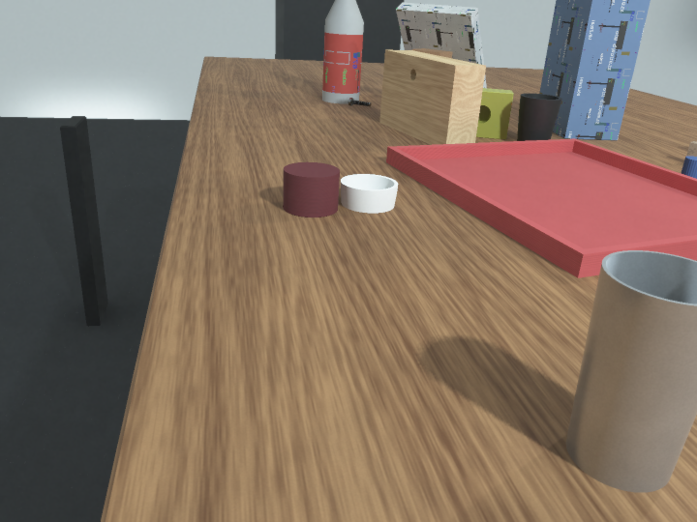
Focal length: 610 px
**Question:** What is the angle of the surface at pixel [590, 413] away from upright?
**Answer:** 2°

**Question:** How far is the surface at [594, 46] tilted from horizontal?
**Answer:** 90°

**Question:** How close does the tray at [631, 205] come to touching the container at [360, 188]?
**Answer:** 4.9 cm

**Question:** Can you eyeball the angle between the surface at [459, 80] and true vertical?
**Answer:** 1°

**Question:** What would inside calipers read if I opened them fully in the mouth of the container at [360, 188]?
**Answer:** 4.0 cm

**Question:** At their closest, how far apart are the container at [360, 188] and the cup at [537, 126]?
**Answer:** 27.5 cm

